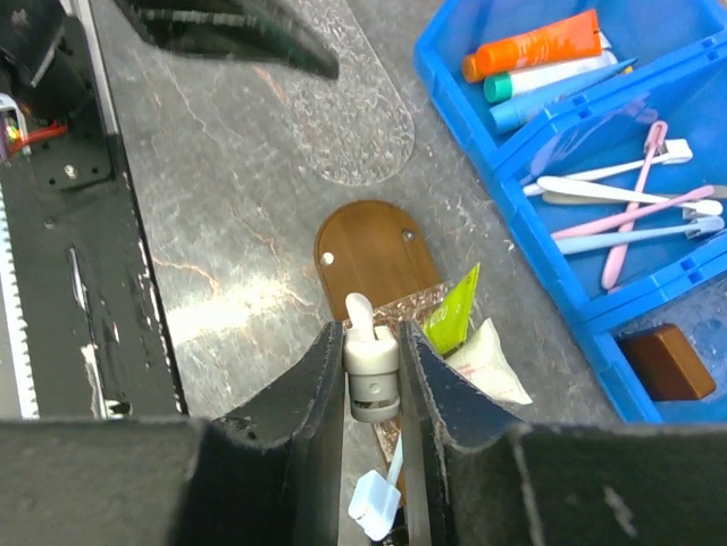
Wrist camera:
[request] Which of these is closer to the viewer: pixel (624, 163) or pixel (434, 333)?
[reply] Pixel (434, 333).
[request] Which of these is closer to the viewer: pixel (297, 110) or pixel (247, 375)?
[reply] Pixel (247, 375).
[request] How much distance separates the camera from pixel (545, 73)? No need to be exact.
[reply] About 495 mm.
